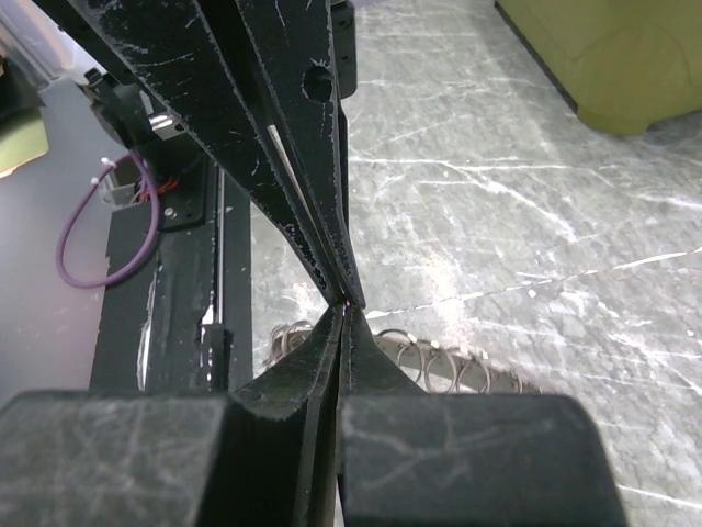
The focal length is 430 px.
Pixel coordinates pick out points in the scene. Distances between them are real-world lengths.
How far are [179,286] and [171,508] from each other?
1.448ft

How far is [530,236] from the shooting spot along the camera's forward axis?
16.01 inches

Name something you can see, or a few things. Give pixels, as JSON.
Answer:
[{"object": "keyring", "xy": [438, 357]}]

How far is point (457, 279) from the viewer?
1.299ft

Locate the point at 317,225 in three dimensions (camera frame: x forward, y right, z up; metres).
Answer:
(0.134, -0.013, 0.011)

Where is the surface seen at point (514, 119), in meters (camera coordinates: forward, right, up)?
(0.485, 0.176, 0.161)

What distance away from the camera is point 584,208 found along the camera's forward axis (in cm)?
41.3

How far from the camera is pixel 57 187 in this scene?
1.782 feet

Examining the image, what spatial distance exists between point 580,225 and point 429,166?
6.43 inches

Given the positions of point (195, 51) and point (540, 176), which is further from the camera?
point (540, 176)

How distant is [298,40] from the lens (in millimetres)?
100

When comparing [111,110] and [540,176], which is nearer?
[111,110]

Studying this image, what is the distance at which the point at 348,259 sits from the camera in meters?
0.142

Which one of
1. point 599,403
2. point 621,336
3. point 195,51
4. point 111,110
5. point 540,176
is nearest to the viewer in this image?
point 195,51

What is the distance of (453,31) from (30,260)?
0.602 meters

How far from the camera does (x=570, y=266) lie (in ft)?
1.263

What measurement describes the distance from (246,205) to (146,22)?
0.407m

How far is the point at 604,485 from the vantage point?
3.0 cm
